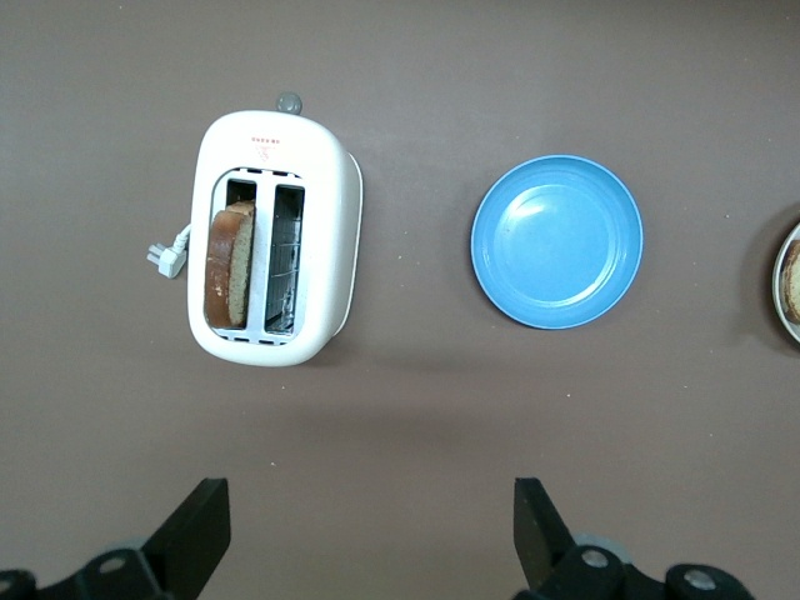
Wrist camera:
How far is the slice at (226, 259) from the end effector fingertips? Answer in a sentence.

The slice at (226, 259) lies roughly 26.0 cm from the fingertips.

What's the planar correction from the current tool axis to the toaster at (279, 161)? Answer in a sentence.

To center the toaster at (279, 161) on the tool axis, the gripper moves 9.4 cm to the left and 16.0 cm up.

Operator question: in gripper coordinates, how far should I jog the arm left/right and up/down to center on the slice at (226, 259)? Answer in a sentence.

The in-plane displacement from the gripper axis to the slice at (226, 259) amounts to 12.6 cm to the left and 7.9 cm up.

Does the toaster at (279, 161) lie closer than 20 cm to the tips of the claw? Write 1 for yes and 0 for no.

0

